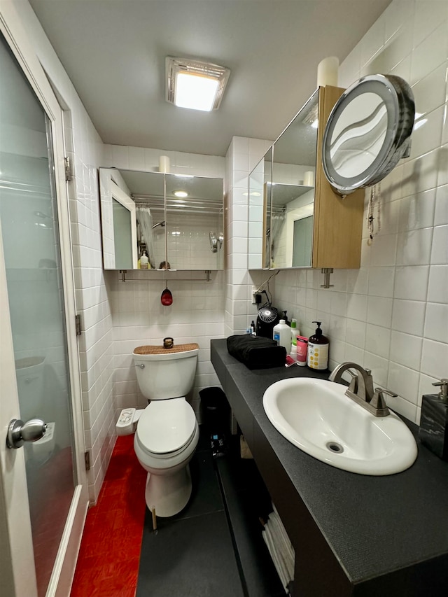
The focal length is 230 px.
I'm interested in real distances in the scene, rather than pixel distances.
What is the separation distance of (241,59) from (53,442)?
1.81m

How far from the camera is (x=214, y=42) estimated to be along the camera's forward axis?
0.93 meters

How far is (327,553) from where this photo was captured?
1.35ft

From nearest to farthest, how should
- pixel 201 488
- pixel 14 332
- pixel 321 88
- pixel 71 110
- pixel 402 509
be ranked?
1. pixel 402 509
2. pixel 14 332
3. pixel 321 88
4. pixel 71 110
5. pixel 201 488

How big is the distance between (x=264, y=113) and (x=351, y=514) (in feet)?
5.72

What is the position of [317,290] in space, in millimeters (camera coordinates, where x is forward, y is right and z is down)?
(1225, 494, -44)

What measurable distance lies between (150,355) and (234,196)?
127 centimetres

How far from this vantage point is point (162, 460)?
1151mm

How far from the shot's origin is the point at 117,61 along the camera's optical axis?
1.02 meters

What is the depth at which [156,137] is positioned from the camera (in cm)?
156

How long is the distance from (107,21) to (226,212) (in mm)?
1118

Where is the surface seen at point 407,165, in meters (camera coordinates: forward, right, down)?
(0.75, 0.59, -0.43)

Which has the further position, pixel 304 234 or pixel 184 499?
pixel 184 499

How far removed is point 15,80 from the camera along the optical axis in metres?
0.75

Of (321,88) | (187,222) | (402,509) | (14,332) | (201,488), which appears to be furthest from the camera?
(187,222)

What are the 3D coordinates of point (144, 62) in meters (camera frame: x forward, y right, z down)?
(1.02, -0.35, -1.03)

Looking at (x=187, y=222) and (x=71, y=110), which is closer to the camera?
(x=71, y=110)

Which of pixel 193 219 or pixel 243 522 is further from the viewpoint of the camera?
pixel 193 219

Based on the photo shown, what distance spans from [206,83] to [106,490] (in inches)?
90.0

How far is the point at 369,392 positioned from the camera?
784mm

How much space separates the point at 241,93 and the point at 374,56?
58 centimetres

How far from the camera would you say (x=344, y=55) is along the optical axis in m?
0.99

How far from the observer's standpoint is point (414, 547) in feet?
1.31
